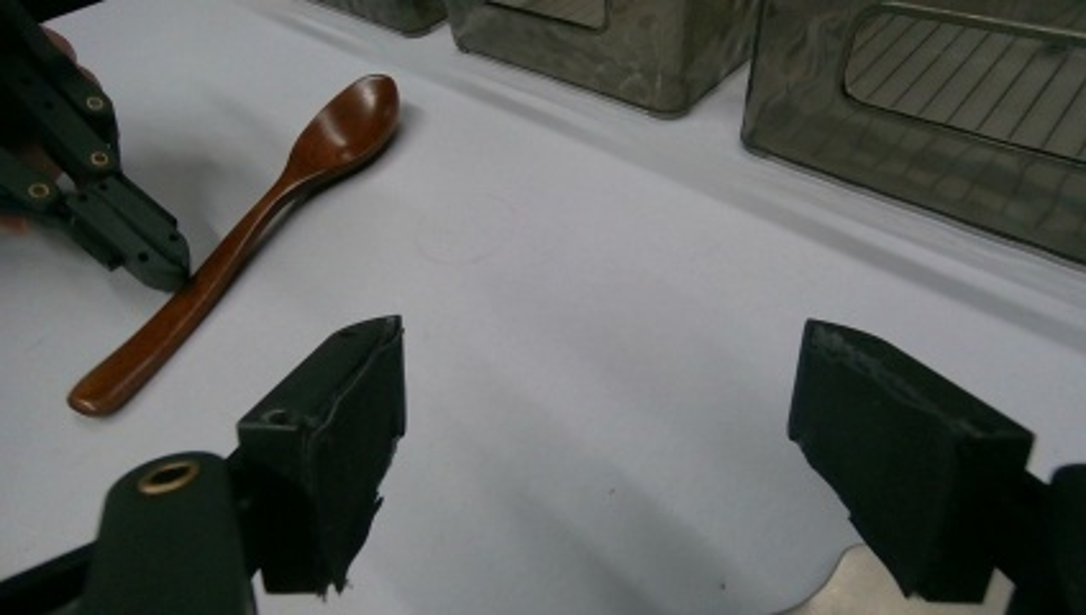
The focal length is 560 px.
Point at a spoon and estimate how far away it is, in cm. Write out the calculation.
Pixel: (257, 237)
Edge pixels: (71, 407), (395, 86)
Apparent size = sqrt((395 - 71)^2 + (407 - 86)^2) = 456 px
Real size ≈ 17.7 cm
Distance from the camera = focal length * real size / apparent size = 560 * 17.7 / 456 = 21.7 cm
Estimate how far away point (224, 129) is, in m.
0.29
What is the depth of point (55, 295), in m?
0.23
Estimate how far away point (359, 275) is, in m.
0.21
